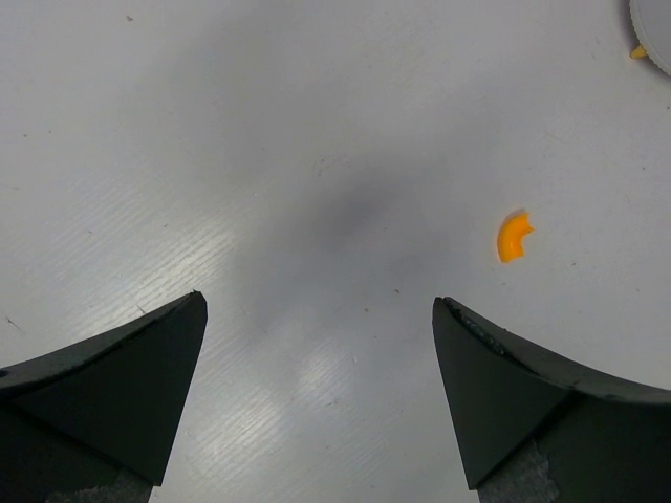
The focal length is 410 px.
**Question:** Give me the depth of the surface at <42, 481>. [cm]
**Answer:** Roughly 7.1cm.

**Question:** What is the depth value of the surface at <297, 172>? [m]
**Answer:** Roughly 0.306m.

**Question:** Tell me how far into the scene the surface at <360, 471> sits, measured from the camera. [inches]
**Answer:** Roughly 12.7in.

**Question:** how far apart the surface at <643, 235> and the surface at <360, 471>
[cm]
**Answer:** Roughly 31.6cm.

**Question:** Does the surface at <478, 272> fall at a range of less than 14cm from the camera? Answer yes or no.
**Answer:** No.

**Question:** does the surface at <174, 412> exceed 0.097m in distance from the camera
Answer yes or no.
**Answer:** Yes.

